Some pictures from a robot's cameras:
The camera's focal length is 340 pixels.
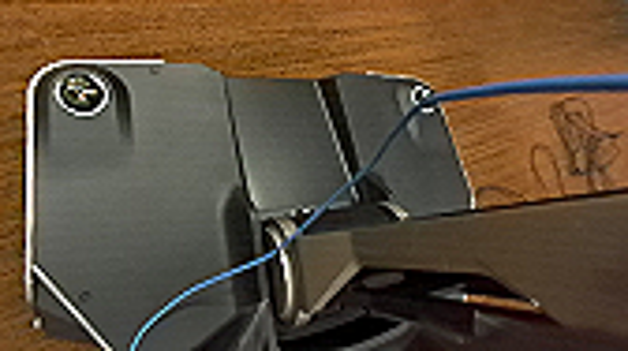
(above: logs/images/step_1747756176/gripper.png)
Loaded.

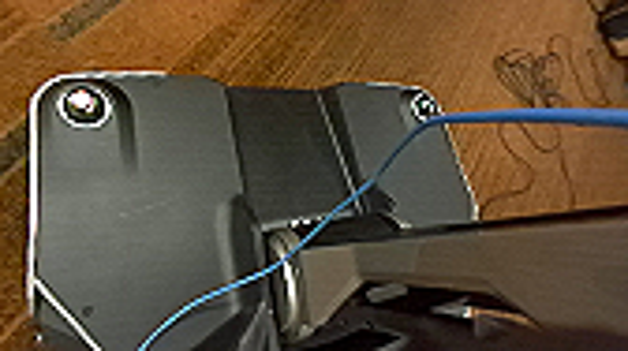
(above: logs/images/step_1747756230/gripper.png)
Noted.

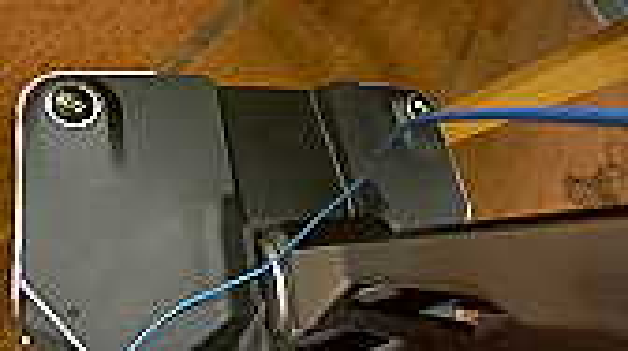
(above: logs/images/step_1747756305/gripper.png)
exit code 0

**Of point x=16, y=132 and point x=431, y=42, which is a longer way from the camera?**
That's point x=431, y=42.

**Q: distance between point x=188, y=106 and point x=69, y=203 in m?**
About 0.18 m, straight-line.

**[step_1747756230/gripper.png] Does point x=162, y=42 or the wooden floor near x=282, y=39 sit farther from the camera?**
It would be the wooden floor near x=282, y=39.

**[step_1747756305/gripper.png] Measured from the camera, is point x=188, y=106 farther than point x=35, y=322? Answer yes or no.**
yes

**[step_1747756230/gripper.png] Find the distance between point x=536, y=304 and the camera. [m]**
That's 0.11 m.

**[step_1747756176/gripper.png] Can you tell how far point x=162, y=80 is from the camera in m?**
Estimated at 0.45 m.

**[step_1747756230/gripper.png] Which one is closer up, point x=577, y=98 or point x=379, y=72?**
Point x=379, y=72 is closest.

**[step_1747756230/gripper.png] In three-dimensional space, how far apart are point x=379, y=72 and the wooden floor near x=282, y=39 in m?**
Roughly 0.31 m.

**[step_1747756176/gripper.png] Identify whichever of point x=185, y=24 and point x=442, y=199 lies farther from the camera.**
It would be point x=185, y=24.

